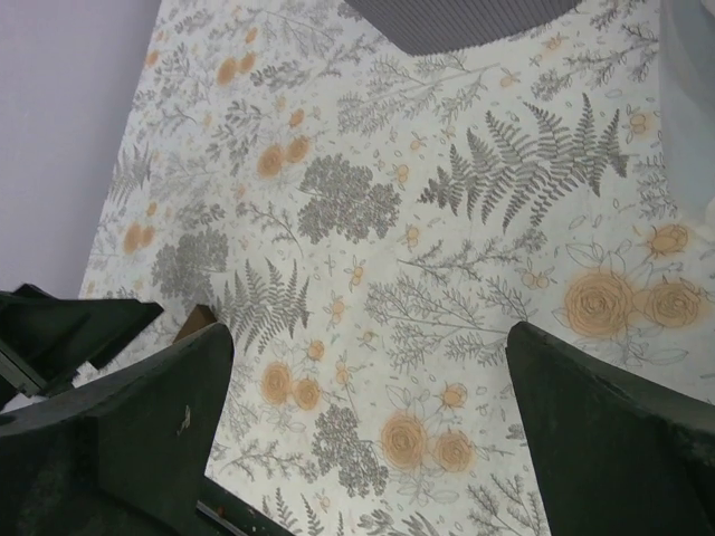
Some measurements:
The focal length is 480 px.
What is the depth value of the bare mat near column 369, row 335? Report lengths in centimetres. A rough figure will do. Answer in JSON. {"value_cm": 40}
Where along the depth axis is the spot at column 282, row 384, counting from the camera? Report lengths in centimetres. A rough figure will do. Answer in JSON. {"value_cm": 45}
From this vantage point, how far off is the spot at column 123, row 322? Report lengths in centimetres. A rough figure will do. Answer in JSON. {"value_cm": 36}
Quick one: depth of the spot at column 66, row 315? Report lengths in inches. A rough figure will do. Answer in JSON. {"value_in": 14}
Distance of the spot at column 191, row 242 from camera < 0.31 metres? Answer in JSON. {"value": false}
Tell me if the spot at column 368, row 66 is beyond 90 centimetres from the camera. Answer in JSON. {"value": false}
